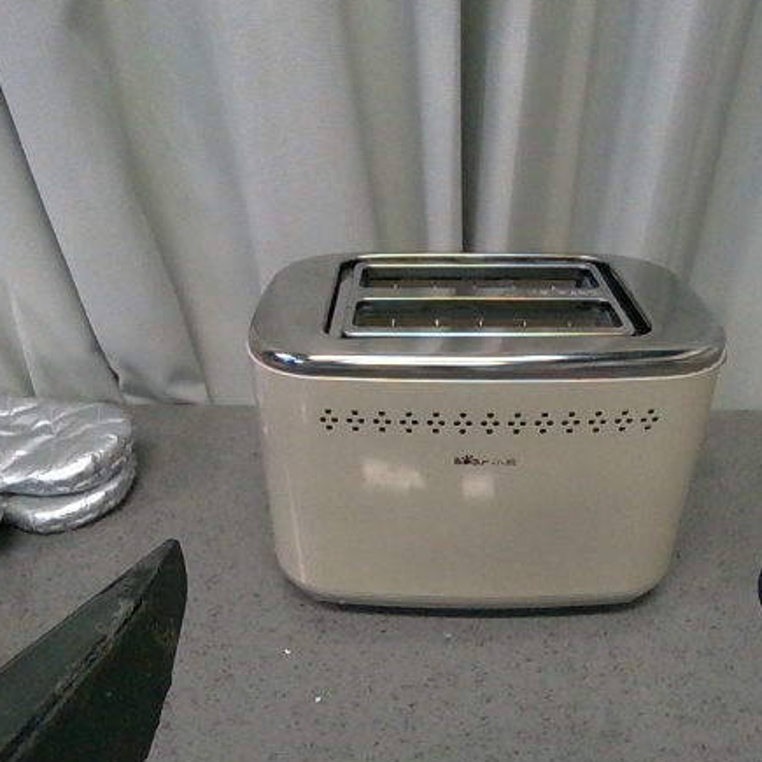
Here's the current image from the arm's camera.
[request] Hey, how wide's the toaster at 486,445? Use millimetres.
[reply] 233 mm
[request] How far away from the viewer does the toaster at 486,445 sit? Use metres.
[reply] 0.357 m
